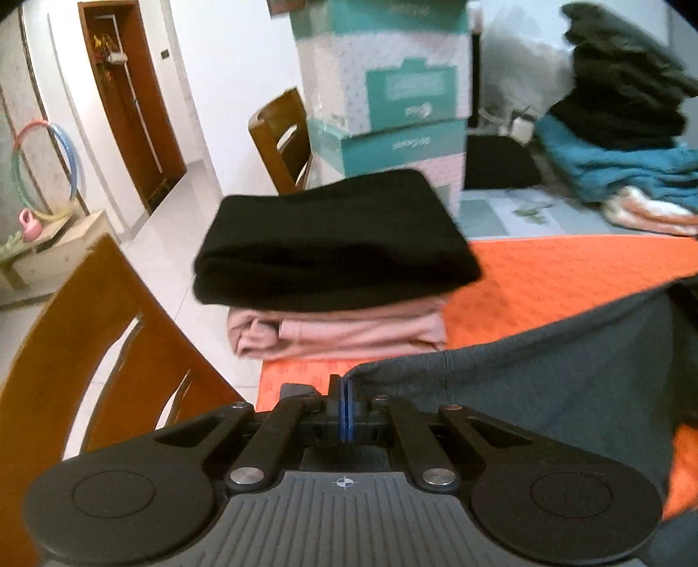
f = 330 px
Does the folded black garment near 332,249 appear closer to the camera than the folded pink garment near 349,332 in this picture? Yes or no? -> yes
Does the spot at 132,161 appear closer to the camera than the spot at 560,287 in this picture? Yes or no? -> no
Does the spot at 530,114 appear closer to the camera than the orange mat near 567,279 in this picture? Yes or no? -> no
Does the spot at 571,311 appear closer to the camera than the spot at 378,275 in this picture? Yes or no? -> no
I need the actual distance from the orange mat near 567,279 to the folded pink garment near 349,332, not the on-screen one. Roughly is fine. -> approximately 27 centimetres
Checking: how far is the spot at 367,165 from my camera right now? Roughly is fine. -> approximately 32 centimetres
